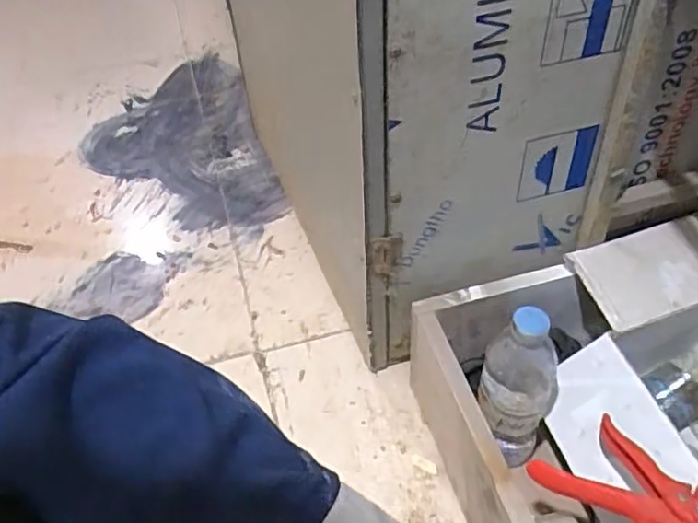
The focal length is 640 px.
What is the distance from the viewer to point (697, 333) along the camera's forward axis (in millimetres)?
677

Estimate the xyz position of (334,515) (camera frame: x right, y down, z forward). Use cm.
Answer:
(-0.7, 12.2, 30.7)

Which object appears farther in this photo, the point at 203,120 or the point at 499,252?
the point at 203,120

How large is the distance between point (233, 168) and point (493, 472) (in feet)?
2.350

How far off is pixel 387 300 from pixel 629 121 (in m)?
0.291

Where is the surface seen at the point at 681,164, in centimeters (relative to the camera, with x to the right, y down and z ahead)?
(37.2, -10.9, 71.4)

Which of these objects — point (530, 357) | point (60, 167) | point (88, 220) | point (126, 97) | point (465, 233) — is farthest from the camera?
point (126, 97)

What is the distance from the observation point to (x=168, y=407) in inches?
11.48

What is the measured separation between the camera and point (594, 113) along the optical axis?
0.579 m

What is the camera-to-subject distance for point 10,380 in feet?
0.848

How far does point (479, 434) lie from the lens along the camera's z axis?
1.764 feet

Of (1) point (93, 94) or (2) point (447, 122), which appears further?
(1) point (93, 94)

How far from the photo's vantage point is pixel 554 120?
0.573 metres

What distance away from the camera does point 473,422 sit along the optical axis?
548 millimetres

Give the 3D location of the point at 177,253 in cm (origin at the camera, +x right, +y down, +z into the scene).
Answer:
(-24.8, -1.1, 92.0)

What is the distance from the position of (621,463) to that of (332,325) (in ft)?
1.279

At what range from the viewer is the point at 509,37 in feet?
1.643

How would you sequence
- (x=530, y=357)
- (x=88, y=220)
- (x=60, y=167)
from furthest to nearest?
(x=60, y=167), (x=88, y=220), (x=530, y=357)

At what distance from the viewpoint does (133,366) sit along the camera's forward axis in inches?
11.63

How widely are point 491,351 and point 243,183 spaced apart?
58.6 cm

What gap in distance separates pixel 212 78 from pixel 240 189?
33.0 centimetres

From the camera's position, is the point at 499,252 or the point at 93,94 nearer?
the point at 499,252

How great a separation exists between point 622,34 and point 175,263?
0.649 metres
